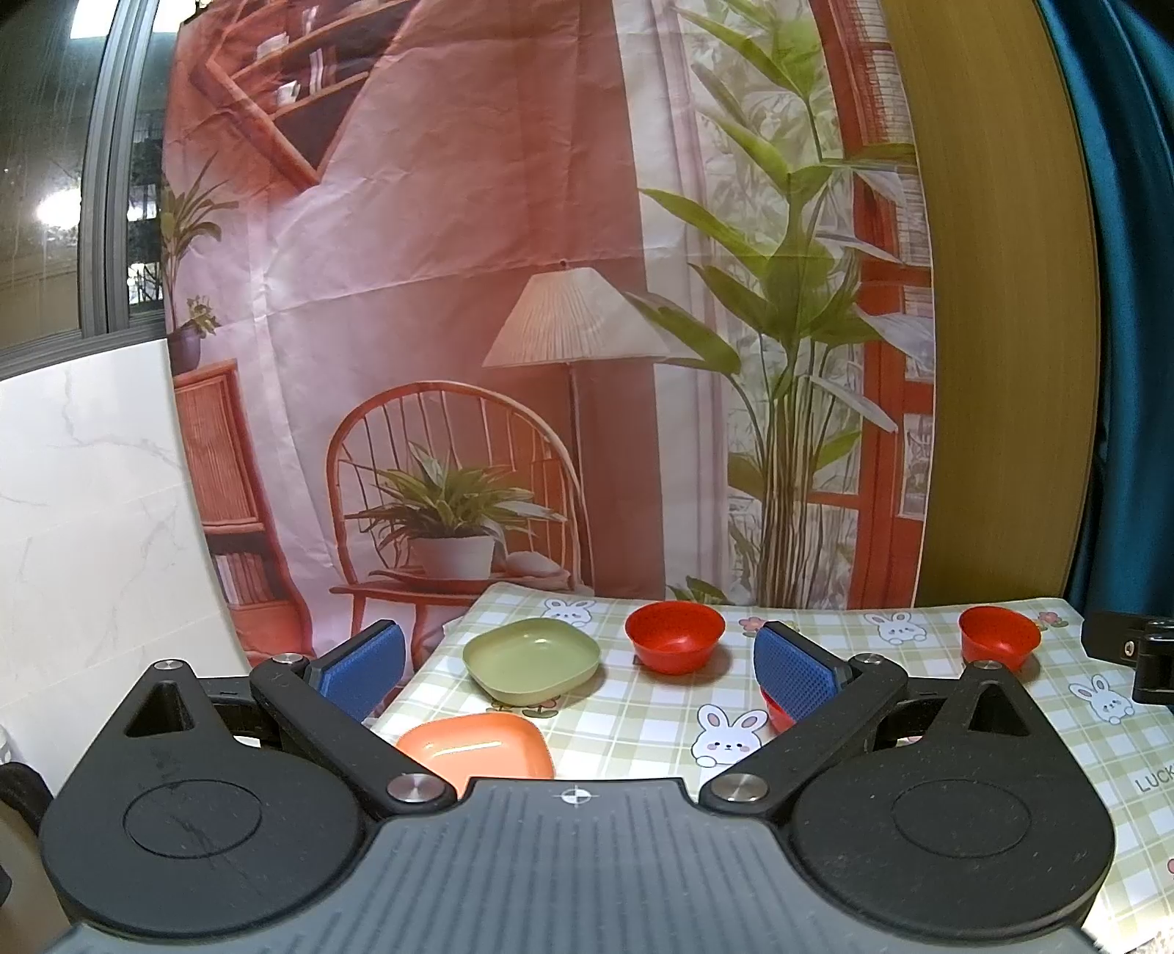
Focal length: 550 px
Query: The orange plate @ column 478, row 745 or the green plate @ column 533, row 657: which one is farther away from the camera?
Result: the green plate
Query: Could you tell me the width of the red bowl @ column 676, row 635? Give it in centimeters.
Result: about 10.3 cm
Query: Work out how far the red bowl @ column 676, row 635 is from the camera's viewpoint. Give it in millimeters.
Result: about 634 mm
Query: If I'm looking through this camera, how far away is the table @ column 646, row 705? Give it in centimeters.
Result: about 54.7 cm
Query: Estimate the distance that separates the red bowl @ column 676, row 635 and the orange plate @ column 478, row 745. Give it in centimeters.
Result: about 27.7 cm
